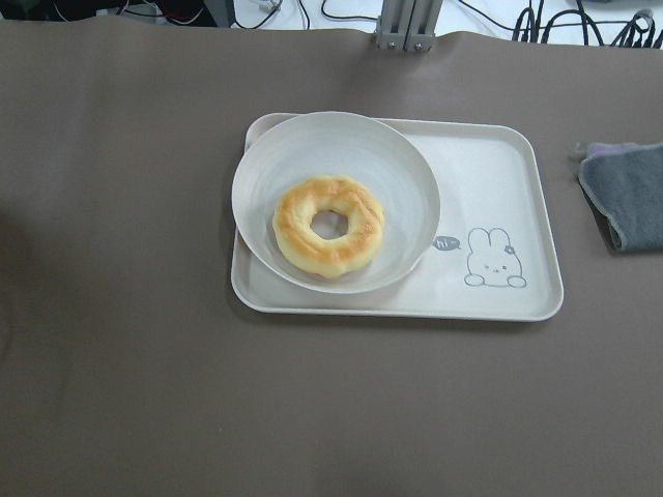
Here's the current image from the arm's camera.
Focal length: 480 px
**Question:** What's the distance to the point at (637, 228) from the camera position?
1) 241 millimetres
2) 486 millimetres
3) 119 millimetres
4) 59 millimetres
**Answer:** 2

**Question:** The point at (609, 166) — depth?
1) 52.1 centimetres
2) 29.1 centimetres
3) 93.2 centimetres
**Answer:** 1

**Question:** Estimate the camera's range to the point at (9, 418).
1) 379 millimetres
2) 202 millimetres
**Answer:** 1

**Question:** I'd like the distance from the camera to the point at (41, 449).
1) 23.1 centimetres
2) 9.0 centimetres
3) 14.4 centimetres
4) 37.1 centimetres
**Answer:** 4

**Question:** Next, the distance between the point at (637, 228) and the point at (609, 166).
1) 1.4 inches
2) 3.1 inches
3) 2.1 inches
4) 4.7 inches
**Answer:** 2

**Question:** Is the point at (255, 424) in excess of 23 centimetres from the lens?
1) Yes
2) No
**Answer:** 1

